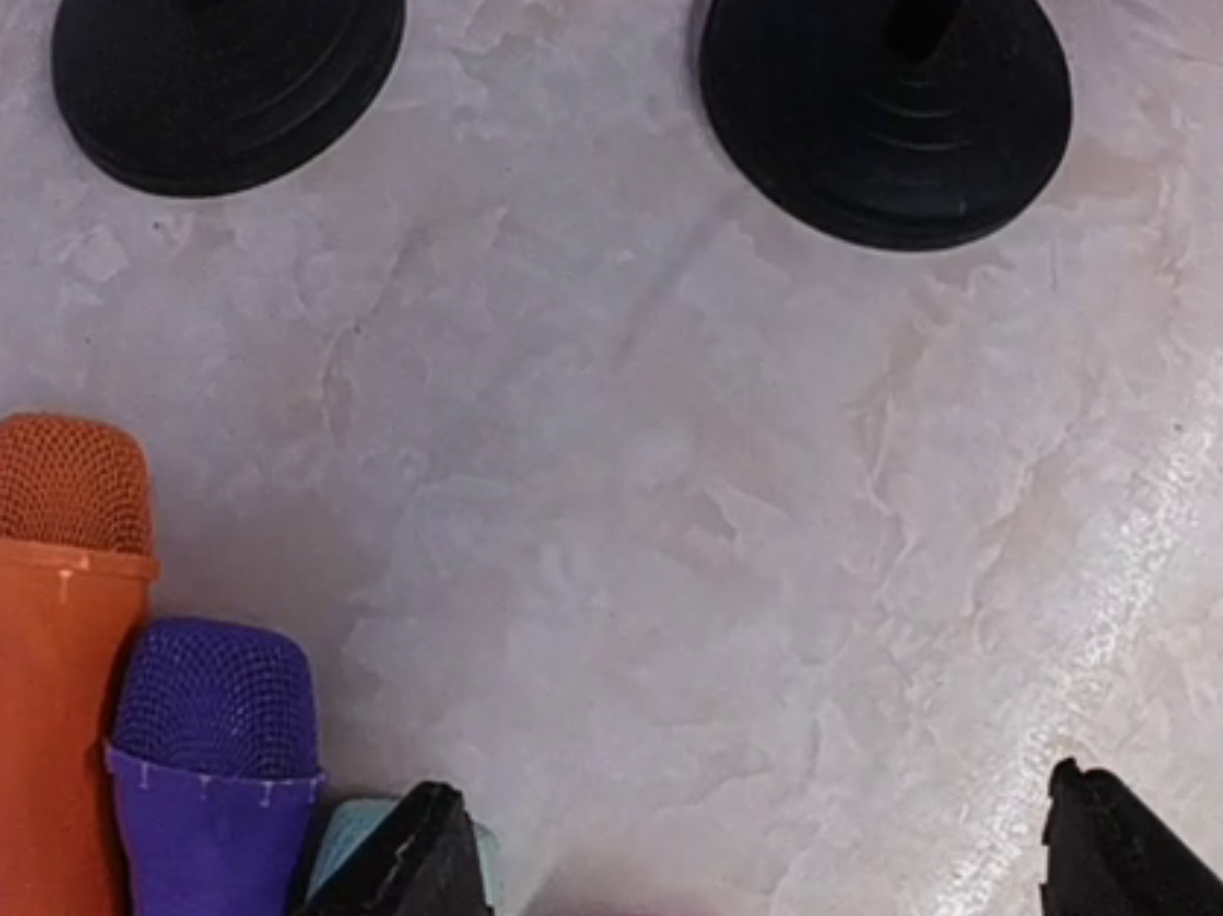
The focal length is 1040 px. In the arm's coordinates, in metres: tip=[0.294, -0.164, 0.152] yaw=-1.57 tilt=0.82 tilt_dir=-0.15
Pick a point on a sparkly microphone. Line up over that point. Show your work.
Sparkly microphone: pixel (212, 756)
Where the gripper would land: (667, 749)
Offset right in the image: about -0.094 m
Offset up in the image: about -0.004 m
Image right, in the arm's axes = (cos(yaw), sin(yaw)) = (cos(-1.57), sin(-1.57)) = (0.001, -1.000)
Image up, in the arm's axes = (-sin(yaw), cos(yaw)) = (1.000, 0.001)
Move = offset right * image right + offset up * image up = -0.094 * (0.001, -1.000) + (-0.004) * (1.000, 0.001) = (-0.004, 0.094) m
Goal = tip + move = (0.294, -0.164) + (-0.004, 0.094) = (0.290, -0.070) m
Distance to move = sqrt((-0.004)^2 + 0.094^2) = 0.094 m
Lined up before the move (within 0.02 m)? 0.094 >= 0.02, so no
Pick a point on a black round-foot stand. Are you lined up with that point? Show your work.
Black round-foot stand: pixel (887, 147)
Where the gripper would land: (667, 749)
Offset right in the image: about 0.058 m
Offset up in the image: about 0.154 m
Image right, in the arm's axes = (cos(yaw), sin(yaw)) = (cos(-1.57), sin(-1.57)) = (0.001, -1.000)
Image up, in the arm's axes = (-sin(yaw), cos(yaw)) = (1.000, 0.001)
Move = offset right * image right + offset up * image up = 0.058 * (0.001, -1.000) + 0.154 * (1.000, 0.001) = (0.154, -0.058) m
Goal = tip + move = (0.294, -0.164) + (0.154, -0.058) = (0.448, -0.222) m
Distance to move = sqrt(0.154^2 + (-0.058)^2) = 0.165 m
Lined up (within 0.02 m)? 0.165 >= 0.02, so no
